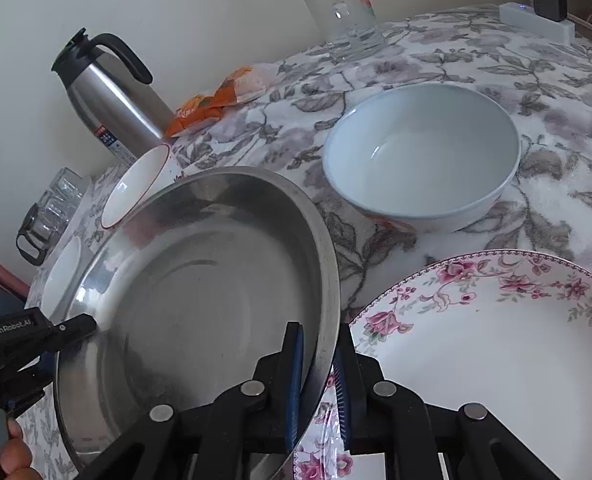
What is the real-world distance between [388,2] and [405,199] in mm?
458

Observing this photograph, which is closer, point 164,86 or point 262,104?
point 262,104

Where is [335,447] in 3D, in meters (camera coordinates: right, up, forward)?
(0.018, -0.101, 0.118)

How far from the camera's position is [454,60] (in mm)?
253

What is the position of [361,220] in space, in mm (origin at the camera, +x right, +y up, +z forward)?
(44, 13, 199)

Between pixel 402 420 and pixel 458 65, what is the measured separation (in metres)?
0.333

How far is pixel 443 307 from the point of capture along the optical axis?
5.29 inches

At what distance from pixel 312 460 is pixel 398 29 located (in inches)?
20.36

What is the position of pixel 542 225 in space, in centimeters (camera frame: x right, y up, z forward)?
(14.8, 1.1, 13.4)

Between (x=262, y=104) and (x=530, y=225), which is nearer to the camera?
(x=530, y=225)

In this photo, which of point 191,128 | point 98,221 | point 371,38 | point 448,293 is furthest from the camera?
point 98,221

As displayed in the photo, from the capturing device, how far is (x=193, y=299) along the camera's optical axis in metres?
0.187

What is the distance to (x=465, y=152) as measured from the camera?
0.516ft

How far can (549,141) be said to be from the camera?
0.156m

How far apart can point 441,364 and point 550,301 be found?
0.066m

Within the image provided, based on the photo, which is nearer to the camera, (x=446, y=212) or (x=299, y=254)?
(x=446, y=212)

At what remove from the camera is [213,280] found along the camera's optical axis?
18.6 centimetres

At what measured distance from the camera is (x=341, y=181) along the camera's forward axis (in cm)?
16.4

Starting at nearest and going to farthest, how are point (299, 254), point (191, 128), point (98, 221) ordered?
point (299, 254) < point (191, 128) < point (98, 221)

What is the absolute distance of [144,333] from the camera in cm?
19.2

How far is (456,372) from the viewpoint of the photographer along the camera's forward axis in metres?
0.119

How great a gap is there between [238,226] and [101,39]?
1.264ft

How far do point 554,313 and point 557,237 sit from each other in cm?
5.2
